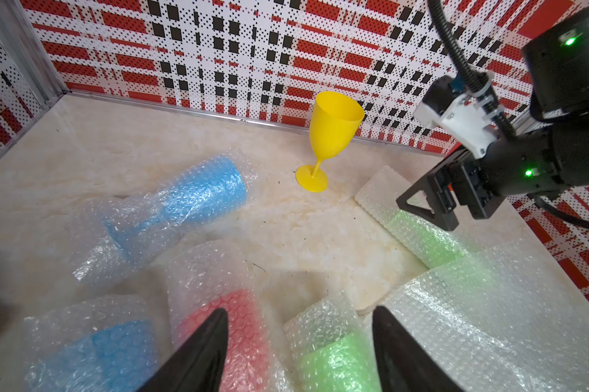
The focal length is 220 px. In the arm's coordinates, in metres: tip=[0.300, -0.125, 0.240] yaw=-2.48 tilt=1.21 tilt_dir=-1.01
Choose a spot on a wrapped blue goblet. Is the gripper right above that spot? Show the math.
Wrapped blue goblet: at (185, 200)
Spot straight below the gripper: (256, 364)
Offset right in the image ≈ -0.116 m
Offset up in the image ≈ 0.167 m
Image right, in the arm's axes = (cos(yaw), sin(yaw)) = (cos(-2.48), sin(-2.48)) = (-0.789, -0.614)
Image up, in the arm's axes = (-sin(yaw), cos(yaw)) = (0.614, -0.789)
Move = offset right · image right + offset up · image up = -0.116 · (-0.789, -0.614) + 0.167 · (0.614, -0.789) = (0.194, -0.061) m
Target = tip + move = (0.300, -0.125) + (0.194, -0.061) = (0.494, -0.186) m
Length of the move = √(0.194² + (-0.061)²) = 0.203 m
Lined up (within 0.02 m)? 0.203 ≥ 0.02, so no
